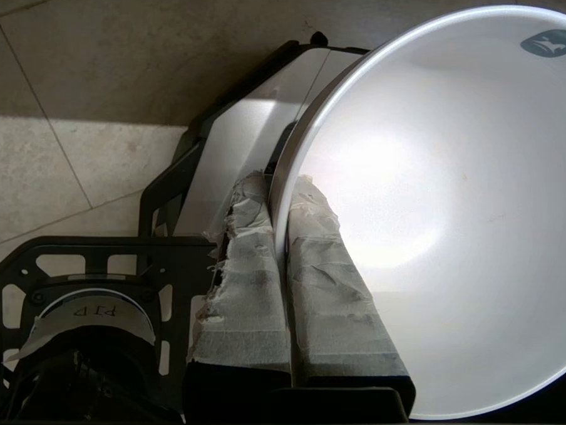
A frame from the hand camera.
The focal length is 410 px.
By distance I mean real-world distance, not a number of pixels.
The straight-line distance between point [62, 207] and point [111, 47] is 29 centimeters.
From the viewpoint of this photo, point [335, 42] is 77 centimeters away.
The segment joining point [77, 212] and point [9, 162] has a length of 14 centimeters.
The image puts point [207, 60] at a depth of 70 centimeters.
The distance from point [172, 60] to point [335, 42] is 31 centimeters.
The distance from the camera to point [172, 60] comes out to 68 centimeters.
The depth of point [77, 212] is 72 centimeters.
